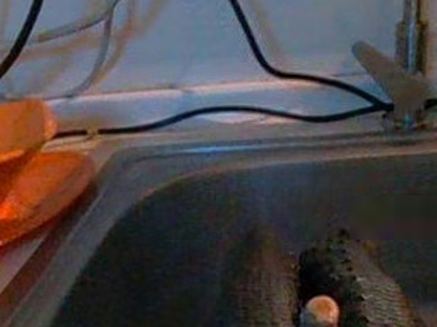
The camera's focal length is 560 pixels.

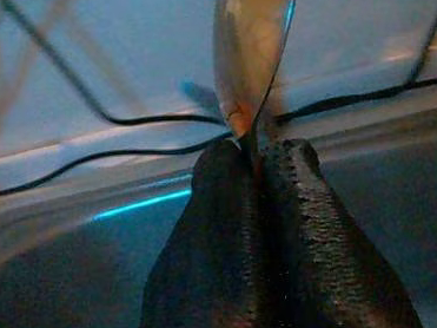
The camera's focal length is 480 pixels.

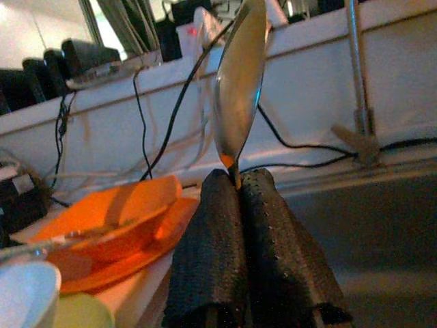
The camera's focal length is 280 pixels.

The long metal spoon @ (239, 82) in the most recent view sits 10.3 cm from the camera.
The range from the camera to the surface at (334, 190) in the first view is 46.0 cm.
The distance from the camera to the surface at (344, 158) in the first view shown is 45.4 cm.
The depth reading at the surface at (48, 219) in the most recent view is 57.4 cm.
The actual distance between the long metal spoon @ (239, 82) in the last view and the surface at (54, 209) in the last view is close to 64.5 cm.
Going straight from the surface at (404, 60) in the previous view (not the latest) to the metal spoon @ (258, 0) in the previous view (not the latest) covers 37.7 cm.
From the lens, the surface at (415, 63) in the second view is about 43.1 cm away.
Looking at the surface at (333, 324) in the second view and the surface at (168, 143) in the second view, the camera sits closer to the surface at (333, 324) in the second view.
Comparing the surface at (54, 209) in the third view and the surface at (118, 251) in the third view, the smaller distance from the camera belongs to the surface at (118, 251) in the third view.
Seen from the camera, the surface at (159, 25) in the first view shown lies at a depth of 52.5 cm.
